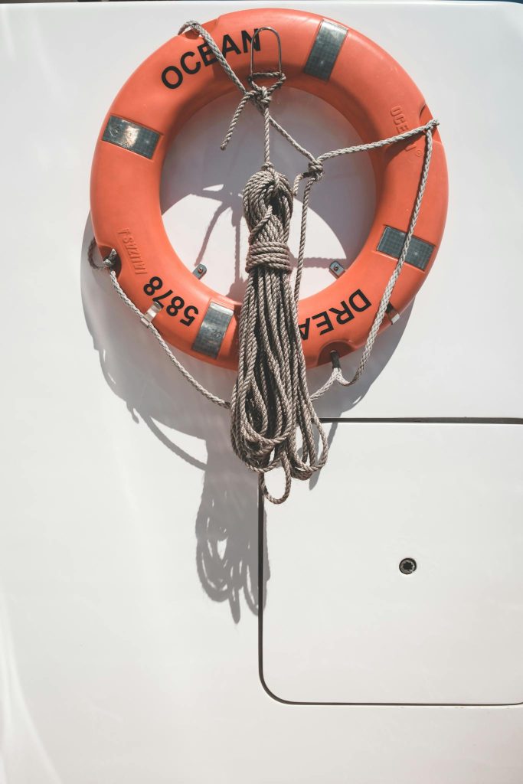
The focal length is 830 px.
1. how wide would u say the orange lifebuoy located at <201, 84> is
~72 cm
2. From the camera, how far is the reflective silver tape strip located at <325, 50>?
~165 cm
3. In the real world, how wide is the metal hook located at <279, 49>?
~6 cm
4. Any idea how wide the reflective silver tape strip located at <325, 50> is?
~5 cm
5. Where along the depth axis is the orange lifebuoy located at <201, 84>, counting from the camera?
~167 cm
